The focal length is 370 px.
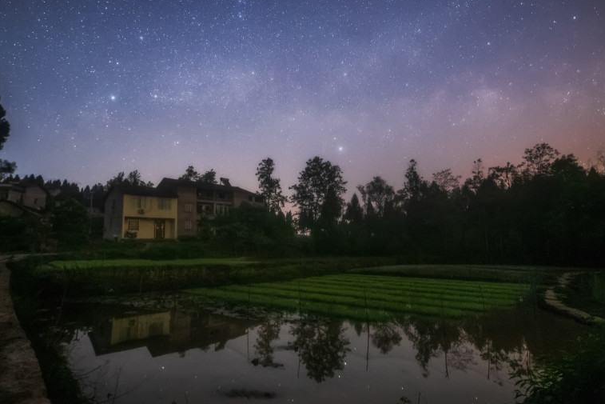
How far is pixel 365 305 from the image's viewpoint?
13.9m

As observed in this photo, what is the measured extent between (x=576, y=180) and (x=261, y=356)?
4098 cm

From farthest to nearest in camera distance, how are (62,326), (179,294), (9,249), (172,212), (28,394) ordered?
(172,212), (9,249), (179,294), (62,326), (28,394)

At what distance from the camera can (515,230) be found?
42.3 metres

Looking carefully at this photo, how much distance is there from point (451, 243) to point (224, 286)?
117 ft

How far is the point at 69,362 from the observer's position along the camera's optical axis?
775 cm

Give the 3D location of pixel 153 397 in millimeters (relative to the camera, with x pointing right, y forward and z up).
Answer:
(-2523, 6119, -3299)

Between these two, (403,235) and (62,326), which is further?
(403,235)

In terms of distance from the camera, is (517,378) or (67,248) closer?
(517,378)

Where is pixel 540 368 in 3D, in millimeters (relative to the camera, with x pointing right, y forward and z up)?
(4826, 7788, -3388)

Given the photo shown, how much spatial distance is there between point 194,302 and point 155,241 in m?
29.3

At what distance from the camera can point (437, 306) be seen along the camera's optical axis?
14.8 m

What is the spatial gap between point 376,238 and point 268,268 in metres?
29.6

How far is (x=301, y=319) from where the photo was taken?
1267cm

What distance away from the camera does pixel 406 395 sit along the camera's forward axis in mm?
6566

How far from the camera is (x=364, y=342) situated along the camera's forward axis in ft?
32.9

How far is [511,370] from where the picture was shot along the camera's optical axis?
791 cm

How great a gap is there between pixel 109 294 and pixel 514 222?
4270 centimetres

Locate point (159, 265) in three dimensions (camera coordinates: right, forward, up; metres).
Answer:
(-9.05, 22.73, -3.99)

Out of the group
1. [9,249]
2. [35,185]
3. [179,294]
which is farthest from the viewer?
[35,185]

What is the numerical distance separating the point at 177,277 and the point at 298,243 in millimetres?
30539

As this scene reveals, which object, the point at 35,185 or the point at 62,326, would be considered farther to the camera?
the point at 35,185

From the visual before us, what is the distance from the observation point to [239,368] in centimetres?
777
